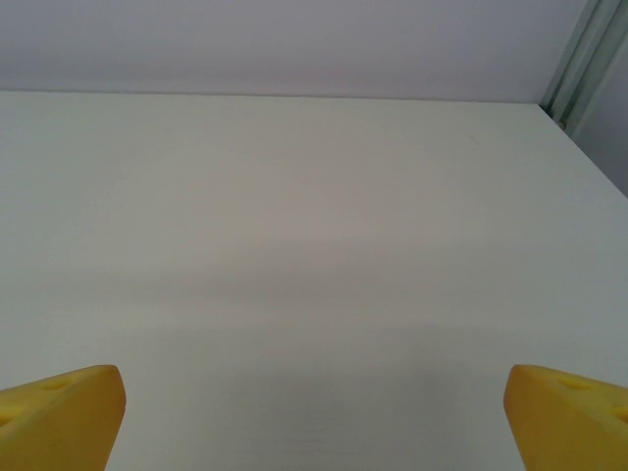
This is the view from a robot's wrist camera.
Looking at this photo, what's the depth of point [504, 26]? 0.417m
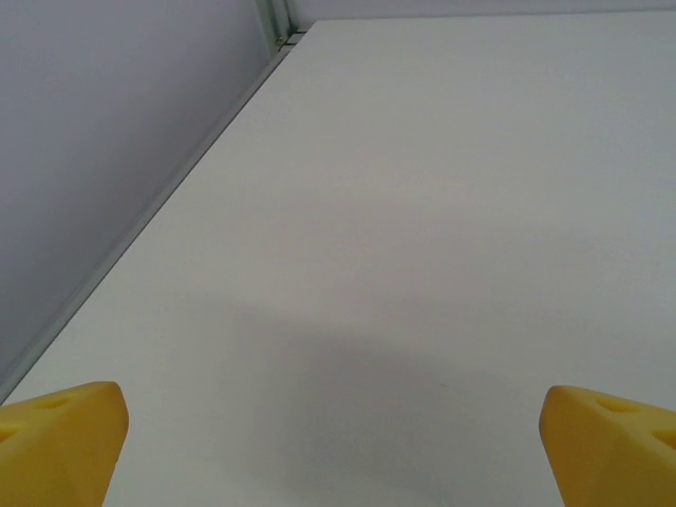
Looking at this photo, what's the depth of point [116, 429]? 0.090m
